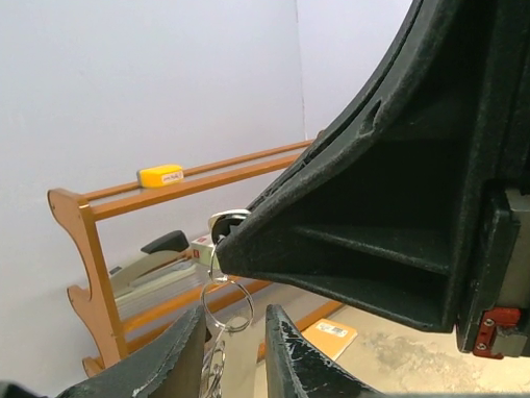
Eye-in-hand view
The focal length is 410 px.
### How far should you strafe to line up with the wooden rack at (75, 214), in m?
left by 0.173 metres

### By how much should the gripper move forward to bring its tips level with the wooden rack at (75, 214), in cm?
~21.6 centimetres

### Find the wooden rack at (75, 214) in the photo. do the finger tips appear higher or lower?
lower

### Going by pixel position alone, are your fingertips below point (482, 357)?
no

